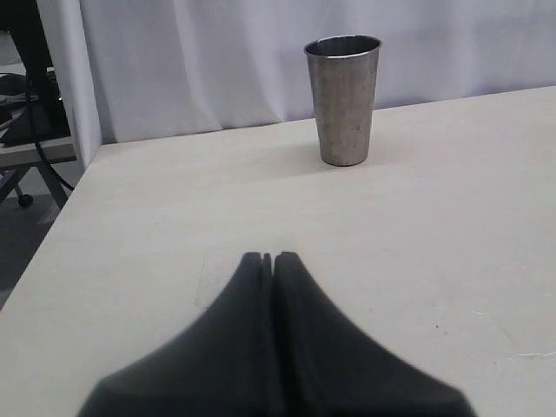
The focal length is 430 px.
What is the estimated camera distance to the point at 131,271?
0.422m

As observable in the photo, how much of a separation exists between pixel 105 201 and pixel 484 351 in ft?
1.468

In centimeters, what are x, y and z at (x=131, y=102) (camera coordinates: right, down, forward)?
(-22.1, -13.3, 65.5)

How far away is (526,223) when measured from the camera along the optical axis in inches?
16.25

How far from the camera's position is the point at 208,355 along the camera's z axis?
66 millimetres

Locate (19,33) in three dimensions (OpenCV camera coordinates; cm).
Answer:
(-43.8, -26.5, 73.6)

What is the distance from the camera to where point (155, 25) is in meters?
0.596

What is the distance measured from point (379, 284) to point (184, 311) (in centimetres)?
16.9

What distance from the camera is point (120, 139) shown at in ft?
2.258

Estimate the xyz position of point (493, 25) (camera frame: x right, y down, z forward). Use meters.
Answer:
(0.322, -0.242, 0.641)

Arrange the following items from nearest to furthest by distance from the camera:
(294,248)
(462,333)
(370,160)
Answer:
(462,333)
(294,248)
(370,160)

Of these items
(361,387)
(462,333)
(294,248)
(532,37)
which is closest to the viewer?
(361,387)

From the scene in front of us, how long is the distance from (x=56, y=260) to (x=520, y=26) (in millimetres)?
700

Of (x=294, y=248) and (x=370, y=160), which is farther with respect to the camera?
(x=370, y=160)

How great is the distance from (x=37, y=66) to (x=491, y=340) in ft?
2.644

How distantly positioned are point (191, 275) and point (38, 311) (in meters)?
0.138

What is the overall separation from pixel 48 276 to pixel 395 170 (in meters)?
0.400

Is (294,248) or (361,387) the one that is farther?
(294,248)

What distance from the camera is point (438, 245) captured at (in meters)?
0.401

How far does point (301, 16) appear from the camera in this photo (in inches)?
24.01

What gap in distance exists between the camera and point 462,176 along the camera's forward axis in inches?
19.43

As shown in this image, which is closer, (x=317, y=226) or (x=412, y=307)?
(x=412, y=307)

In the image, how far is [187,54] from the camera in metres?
0.619
